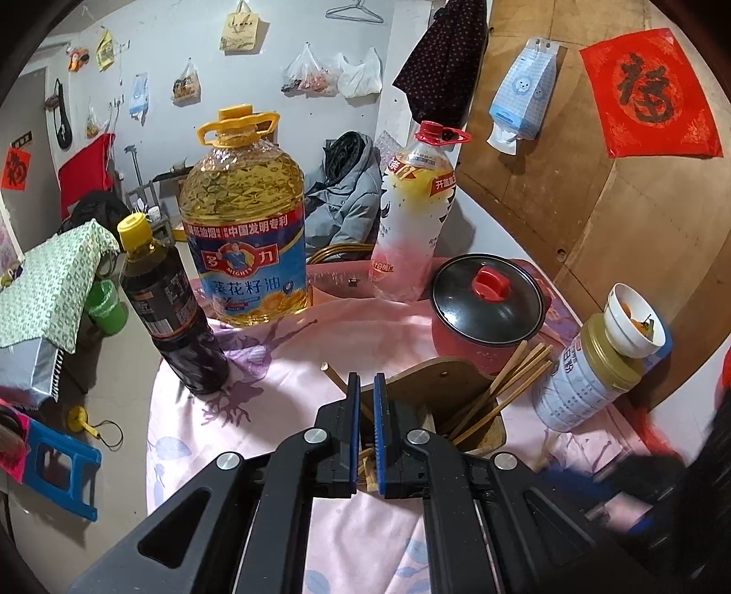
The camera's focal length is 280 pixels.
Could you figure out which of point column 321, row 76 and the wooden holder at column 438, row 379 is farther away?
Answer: point column 321, row 76
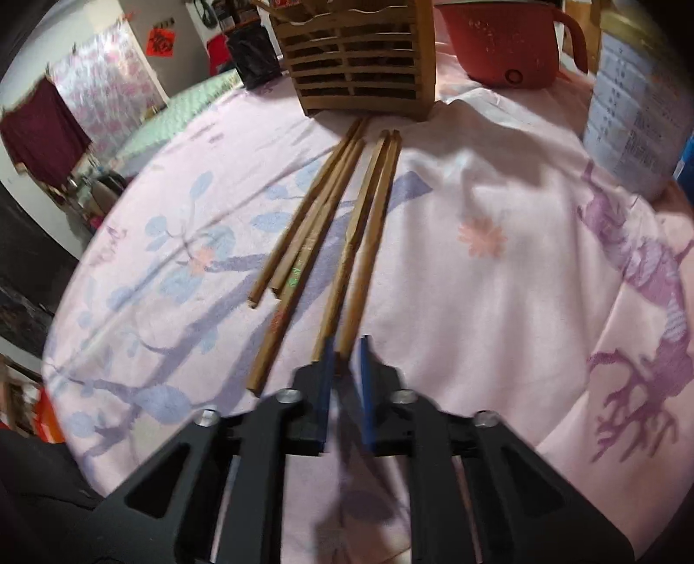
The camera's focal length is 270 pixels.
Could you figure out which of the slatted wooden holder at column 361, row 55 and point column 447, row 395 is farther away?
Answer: the slatted wooden holder at column 361, row 55
